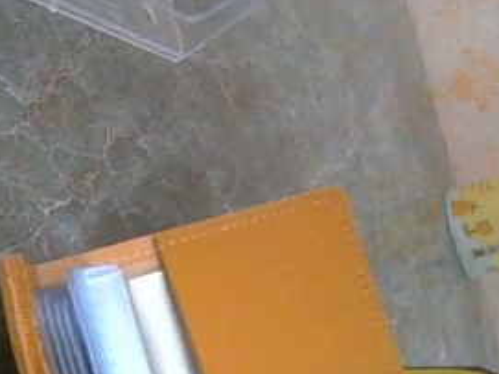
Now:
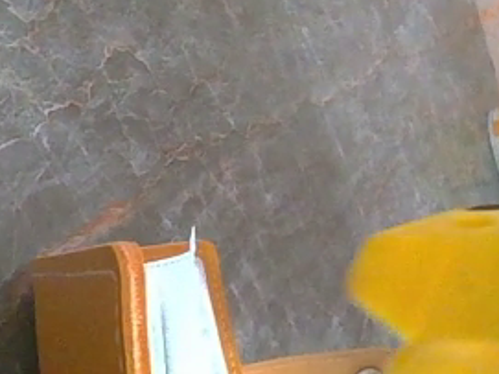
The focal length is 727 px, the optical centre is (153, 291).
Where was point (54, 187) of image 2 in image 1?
hidden
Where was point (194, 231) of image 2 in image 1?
hidden
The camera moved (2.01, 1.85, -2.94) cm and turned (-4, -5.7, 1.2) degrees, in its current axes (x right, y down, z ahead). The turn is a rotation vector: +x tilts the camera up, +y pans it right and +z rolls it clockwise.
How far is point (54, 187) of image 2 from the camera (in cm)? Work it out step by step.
Same point in image 1: hidden, so can't triangulate
Depth ≈ 18.7 cm
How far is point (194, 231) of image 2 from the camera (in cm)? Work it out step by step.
Same point in image 1: hidden, so can't triangulate
Depth ≈ 23.0 cm
